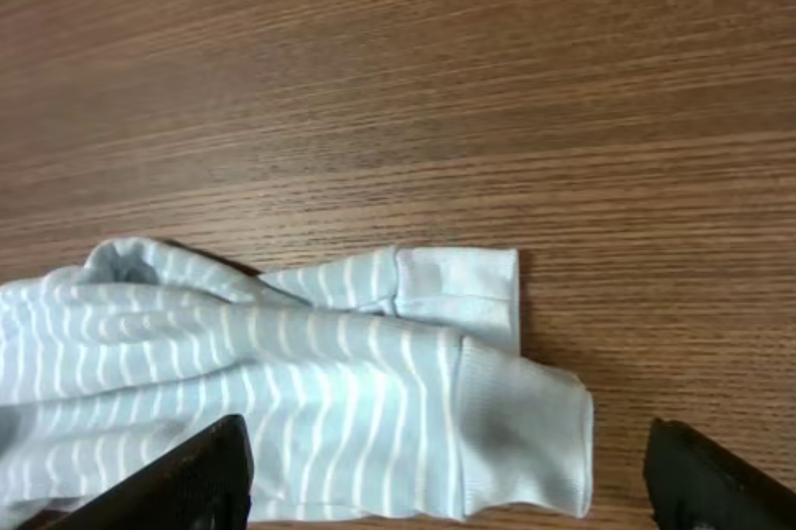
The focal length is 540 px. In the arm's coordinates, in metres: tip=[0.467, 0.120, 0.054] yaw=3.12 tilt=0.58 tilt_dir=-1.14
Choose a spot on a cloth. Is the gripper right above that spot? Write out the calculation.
Cloth: at (355, 349)
Spot straight below the gripper: (518, 388)
Gap right in the image ≈ -0.050 m
Gap up in the image ≈ 0.009 m
Image right, in the arm's axes = (cos(yaw), sin(yaw)) = (cos(3.12), sin(3.12)) = (-1.000, 0.022)
Image up, in the arm's axes = (-sin(yaw), cos(yaw)) = (-0.022, -1.000)
Move = gap right * image right + gap up * image up = -0.050 * (-1.000, 0.022) + 0.009 * (-0.022, -1.000) = (0.050, -0.010) m
Target = tip + move = (0.467, 0.120) + (0.050, -0.010) = (0.517, 0.110) m
Length of the move = sqrt(0.050^2 + (-0.010)^2) = 0.051 m
Lined up (within 0.02 m)? 0.051 >= 0.02, so no
